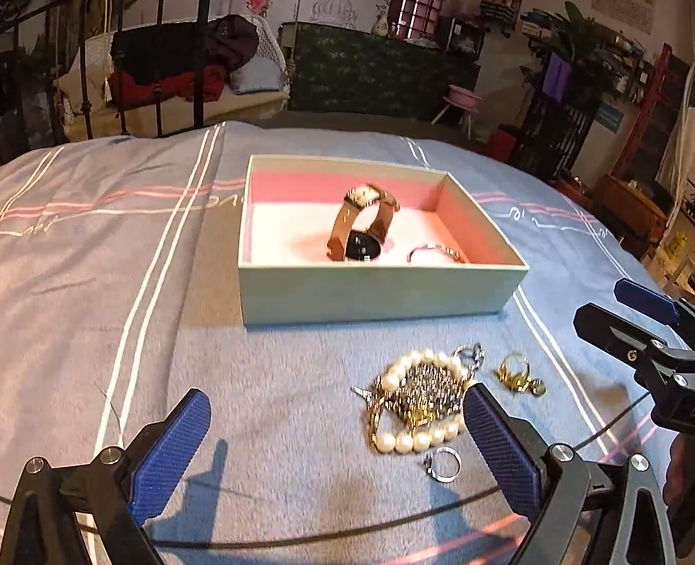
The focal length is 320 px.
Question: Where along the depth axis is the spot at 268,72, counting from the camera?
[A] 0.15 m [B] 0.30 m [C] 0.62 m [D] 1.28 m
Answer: [D] 1.28 m

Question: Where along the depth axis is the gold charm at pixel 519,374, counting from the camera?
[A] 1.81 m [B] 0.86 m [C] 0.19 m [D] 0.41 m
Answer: [C] 0.19 m

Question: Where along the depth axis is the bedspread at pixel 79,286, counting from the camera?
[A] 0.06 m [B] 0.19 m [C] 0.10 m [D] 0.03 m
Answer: [B] 0.19 m

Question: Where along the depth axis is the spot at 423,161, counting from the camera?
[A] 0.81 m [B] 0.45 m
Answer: [B] 0.45 m

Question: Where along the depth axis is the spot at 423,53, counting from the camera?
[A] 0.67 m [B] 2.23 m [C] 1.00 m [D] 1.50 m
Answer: [B] 2.23 m

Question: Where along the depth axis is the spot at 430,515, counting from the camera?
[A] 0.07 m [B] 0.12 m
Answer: [B] 0.12 m

